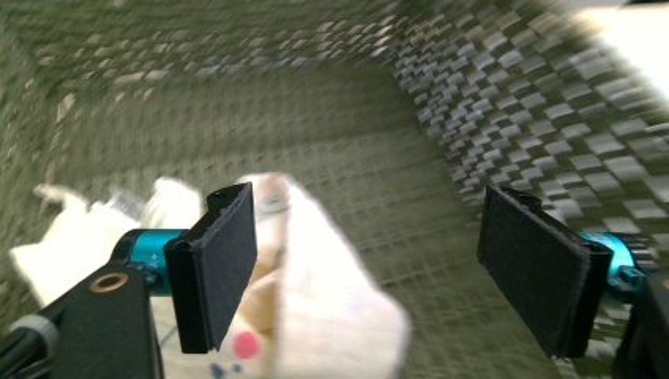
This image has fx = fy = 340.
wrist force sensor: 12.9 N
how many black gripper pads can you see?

There are two black gripper pads in view.

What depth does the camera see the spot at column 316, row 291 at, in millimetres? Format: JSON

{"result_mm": 178}

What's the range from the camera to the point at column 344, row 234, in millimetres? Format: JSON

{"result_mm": 200}

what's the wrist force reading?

12.9 N

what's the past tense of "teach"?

Taught

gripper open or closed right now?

Open

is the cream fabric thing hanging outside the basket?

No, it's inside

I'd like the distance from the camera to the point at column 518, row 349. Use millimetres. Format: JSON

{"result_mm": 174}

